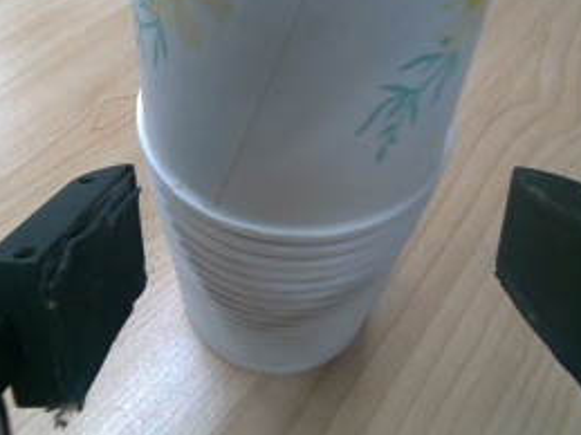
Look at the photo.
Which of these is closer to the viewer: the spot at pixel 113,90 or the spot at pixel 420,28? spot at pixel 420,28
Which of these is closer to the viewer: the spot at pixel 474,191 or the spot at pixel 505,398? spot at pixel 505,398
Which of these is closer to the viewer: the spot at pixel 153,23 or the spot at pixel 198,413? spot at pixel 153,23
